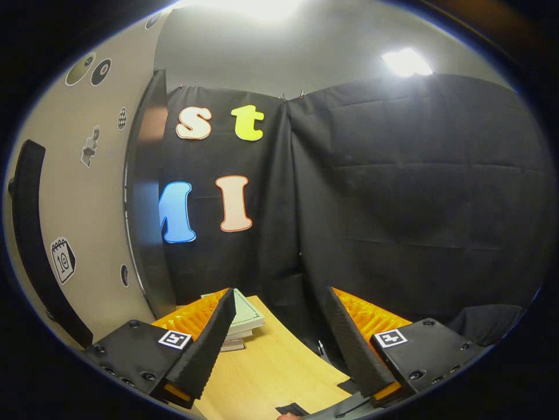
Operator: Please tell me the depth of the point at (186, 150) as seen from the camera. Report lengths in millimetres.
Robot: 698 millimetres
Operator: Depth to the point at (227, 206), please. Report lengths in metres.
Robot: 0.793 metres
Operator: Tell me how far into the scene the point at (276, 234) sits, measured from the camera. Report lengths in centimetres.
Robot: 89.1 centimetres
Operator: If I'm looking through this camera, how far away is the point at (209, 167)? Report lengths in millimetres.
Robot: 755 millimetres
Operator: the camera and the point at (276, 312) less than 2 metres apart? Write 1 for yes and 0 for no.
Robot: 1
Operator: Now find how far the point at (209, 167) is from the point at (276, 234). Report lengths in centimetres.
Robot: 47.6 centimetres
